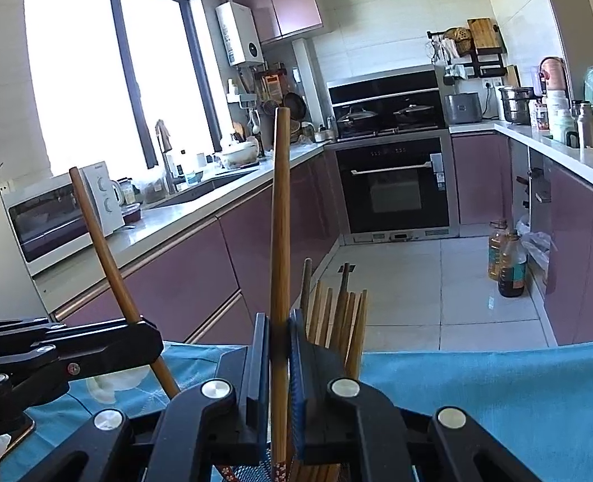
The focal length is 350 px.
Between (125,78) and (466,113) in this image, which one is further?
(466,113)

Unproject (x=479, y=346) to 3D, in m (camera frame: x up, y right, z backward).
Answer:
(-0.448, 0.787, -1.279)

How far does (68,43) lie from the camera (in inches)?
48.12

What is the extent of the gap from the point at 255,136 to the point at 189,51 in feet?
2.690

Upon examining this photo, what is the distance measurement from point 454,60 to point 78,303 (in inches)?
107.76

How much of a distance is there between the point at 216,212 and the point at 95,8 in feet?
4.733

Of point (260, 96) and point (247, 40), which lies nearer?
point (247, 40)

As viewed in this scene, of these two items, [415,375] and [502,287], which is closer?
[415,375]

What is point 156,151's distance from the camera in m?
1.811

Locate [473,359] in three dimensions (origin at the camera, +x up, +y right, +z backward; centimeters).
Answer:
(-13.0, 19.7, -33.0)

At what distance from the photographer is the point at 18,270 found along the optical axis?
48.2cm

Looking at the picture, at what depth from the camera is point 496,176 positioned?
1996mm

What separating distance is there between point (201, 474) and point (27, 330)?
0.126 metres

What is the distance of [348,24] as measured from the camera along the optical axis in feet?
7.881

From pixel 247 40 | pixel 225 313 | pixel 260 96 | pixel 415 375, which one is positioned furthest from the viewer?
pixel 260 96

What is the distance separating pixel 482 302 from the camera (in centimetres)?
154.7

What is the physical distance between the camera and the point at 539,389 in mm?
261

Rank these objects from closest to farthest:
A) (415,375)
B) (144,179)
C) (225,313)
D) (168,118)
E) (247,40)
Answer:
(415,375) → (225,313) → (144,179) → (168,118) → (247,40)

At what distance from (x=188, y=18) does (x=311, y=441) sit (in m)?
2.722

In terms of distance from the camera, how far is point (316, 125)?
2.743 m

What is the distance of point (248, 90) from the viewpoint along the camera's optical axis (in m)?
2.469

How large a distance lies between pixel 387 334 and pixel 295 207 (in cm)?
85.9

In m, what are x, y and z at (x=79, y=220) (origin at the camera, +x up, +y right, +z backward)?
(0.063, -0.654, -0.897)
